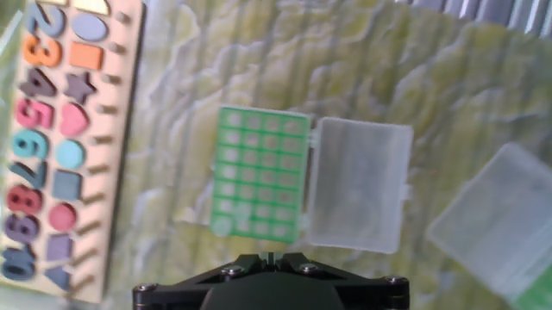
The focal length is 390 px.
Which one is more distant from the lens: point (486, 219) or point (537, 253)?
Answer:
I think point (486, 219).
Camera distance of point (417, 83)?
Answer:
Point (417, 83) sits about 48.0 centimeters away.
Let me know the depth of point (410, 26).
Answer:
About 47.4 centimeters.
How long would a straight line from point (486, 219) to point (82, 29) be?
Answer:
Straight line: 55.4 centimeters.
